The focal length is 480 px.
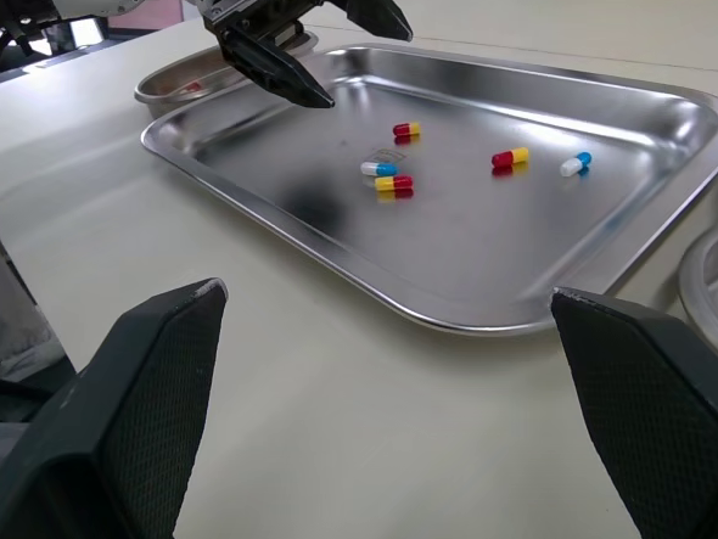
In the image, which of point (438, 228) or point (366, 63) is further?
point (366, 63)

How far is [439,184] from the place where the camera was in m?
0.254

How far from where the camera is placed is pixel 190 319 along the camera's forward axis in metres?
0.081

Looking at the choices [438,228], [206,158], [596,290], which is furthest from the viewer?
[206,158]

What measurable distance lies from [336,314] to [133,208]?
0.170 metres

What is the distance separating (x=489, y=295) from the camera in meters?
0.183

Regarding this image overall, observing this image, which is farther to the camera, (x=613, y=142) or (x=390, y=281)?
(x=613, y=142)

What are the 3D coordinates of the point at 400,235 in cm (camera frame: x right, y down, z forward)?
(1.9, -1.6, 22.3)

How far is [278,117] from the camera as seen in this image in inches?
14.16

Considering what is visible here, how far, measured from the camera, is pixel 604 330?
0.083 metres

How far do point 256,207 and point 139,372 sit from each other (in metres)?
0.166

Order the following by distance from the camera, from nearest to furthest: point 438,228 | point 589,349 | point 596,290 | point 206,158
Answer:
1. point 589,349
2. point 596,290
3. point 438,228
4. point 206,158

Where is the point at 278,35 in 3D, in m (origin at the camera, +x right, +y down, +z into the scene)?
(-0.053, -0.152, 0.303)

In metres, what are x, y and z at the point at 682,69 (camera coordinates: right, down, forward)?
(0.211, -0.130, 0.306)

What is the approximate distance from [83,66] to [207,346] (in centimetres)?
66.5

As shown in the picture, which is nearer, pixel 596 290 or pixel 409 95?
pixel 596 290

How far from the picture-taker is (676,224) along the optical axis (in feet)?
0.585

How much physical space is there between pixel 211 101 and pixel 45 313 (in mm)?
198

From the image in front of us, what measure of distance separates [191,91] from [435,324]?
372 millimetres

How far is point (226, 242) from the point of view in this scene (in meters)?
0.237

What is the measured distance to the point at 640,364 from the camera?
0.072 m

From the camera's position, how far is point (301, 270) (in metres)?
0.211

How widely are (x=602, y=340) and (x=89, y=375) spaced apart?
0.082 m
